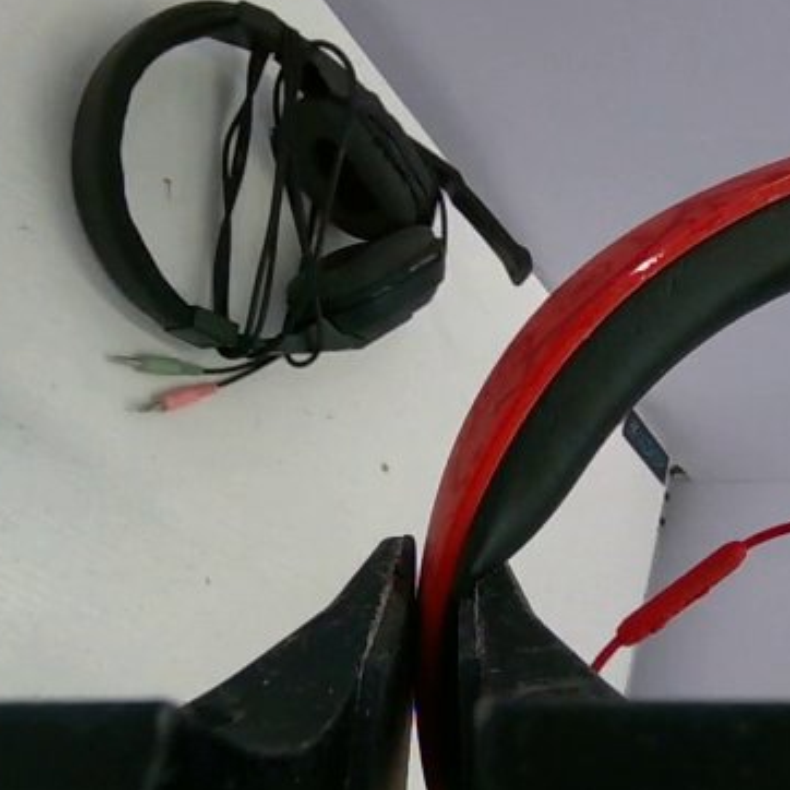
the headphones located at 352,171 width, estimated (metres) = 0.175
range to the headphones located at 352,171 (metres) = 0.437
